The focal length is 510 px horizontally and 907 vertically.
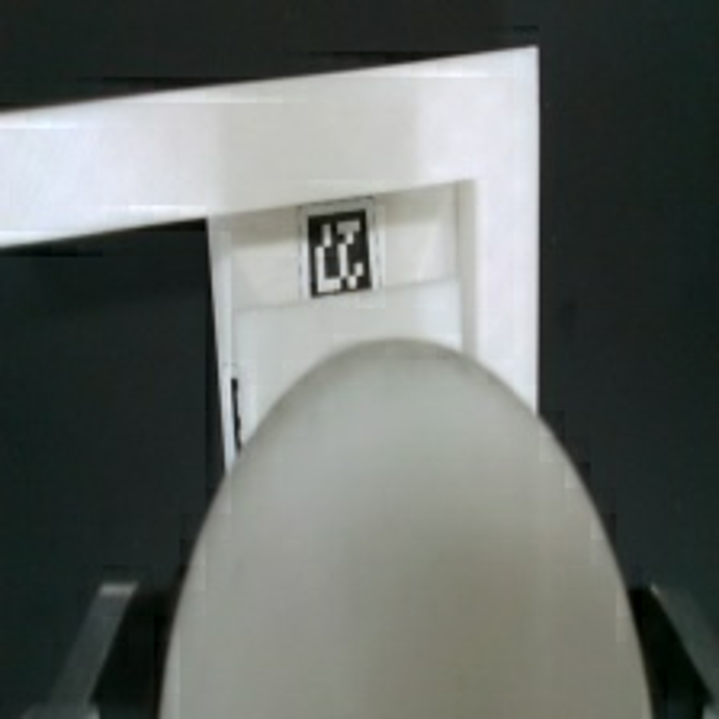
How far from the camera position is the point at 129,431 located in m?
0.192

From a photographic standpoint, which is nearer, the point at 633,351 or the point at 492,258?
the point at 492,258

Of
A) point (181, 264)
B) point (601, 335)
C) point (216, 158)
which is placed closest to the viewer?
point (216, 158)

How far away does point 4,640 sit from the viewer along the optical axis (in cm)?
19.8

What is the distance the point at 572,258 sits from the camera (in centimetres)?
20.1

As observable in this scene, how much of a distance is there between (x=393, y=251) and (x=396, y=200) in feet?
0.034

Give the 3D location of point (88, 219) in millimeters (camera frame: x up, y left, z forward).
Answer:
(22, 82, 151)

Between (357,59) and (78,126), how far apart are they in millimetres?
91

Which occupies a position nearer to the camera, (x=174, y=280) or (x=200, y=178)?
(x=200, y=178)

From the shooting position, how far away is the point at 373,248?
0.590 ft

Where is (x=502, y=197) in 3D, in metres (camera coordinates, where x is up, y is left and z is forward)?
(0.029, -0.045, 0.165)

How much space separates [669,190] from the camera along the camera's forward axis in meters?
0.201

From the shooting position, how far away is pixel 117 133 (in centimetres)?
14.9

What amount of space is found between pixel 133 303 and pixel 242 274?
0.044 meters

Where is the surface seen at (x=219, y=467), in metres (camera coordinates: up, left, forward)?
(-0.025, 0.056, 0.198)

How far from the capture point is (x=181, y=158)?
152 millimetres

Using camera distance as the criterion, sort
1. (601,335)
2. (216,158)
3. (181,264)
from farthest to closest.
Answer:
1. (601,335)
2. (181,264)
3. (216,158)

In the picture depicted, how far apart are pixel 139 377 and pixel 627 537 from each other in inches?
8.04

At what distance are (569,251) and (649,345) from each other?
0.043 meters

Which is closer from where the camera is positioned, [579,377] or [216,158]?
[216,158]

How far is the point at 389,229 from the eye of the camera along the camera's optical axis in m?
0.180

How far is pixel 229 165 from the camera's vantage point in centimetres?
15.4

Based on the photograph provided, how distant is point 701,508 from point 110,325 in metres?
0.247
